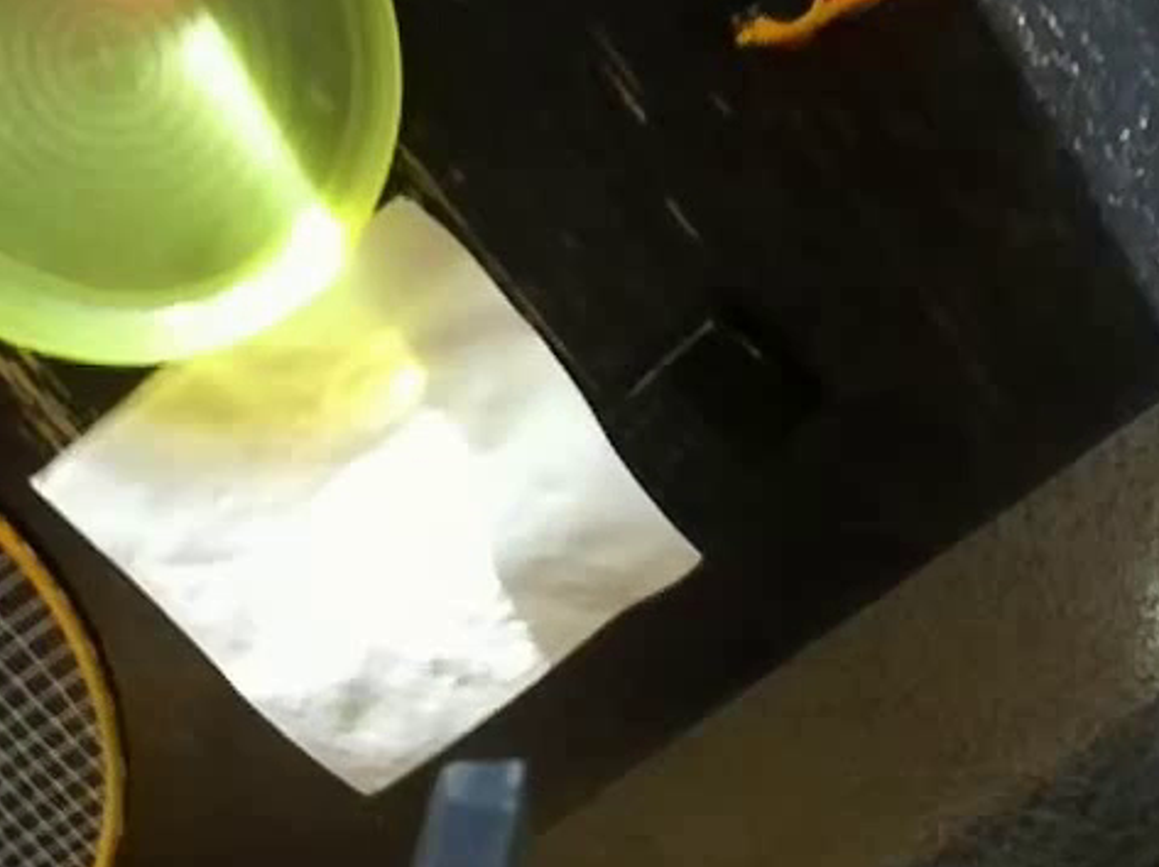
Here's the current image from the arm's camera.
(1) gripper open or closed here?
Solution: can't tell, not enough of it in view
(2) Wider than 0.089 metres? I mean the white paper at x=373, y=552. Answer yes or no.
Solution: yes
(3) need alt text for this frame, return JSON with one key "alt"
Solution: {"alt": "Sunlit white paper beside a translucent green bowl, with part of a yellow-rimmed racket at the left"}
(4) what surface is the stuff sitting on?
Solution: dark, scuffed tabletop
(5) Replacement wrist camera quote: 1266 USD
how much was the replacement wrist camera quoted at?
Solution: 1266 USD
